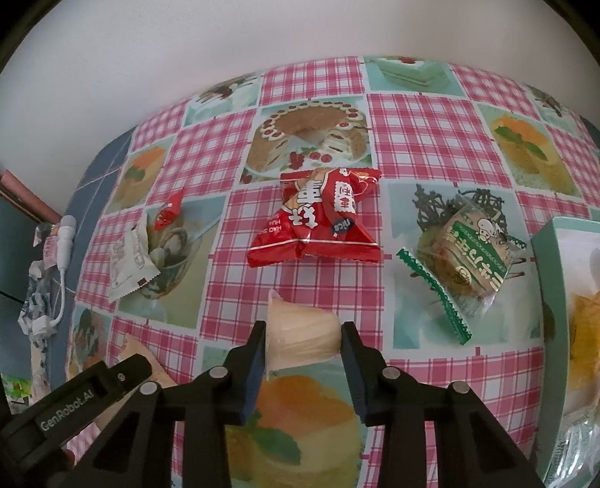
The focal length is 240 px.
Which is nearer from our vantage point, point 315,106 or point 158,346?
point 158,346

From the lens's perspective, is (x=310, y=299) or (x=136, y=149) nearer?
(x=310, y=299)

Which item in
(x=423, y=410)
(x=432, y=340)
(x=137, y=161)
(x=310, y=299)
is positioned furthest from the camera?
(x=137, y=161)

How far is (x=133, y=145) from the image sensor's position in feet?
1.037

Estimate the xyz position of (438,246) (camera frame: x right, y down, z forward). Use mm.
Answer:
(78, 0, 119)

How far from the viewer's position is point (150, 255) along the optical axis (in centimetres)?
19.9

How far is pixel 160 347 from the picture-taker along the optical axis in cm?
15.4

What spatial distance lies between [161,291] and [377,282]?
0.563 feet

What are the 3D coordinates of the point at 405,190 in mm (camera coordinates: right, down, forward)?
(76, -40, 160)

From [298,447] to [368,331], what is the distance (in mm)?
84

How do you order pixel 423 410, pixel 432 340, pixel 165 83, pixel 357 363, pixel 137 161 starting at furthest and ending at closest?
1. pixel 165 83
2. pixel 137 161
3. pixel 432 340
4. pixel 357 363
5. pixel 423 410

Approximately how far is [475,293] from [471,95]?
238 mm

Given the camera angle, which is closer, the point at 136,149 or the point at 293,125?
the point at 293,125

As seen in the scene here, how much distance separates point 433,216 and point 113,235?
343 millimetres

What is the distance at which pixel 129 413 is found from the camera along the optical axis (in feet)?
0.144

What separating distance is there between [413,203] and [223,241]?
5.69 inches

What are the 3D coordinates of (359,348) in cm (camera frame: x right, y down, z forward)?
(2.4, 4.2, 8.8)

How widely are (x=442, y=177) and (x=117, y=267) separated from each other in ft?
0.969

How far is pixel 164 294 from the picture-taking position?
175mm

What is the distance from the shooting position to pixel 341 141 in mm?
195

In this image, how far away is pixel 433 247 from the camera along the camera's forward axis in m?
0.123

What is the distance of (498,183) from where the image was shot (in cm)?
14.2

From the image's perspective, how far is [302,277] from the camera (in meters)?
0.152
